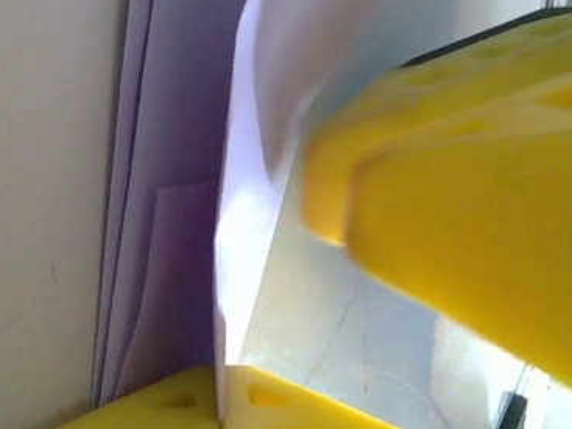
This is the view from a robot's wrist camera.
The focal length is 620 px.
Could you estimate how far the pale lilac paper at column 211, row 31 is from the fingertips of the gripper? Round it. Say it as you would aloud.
six centimetres

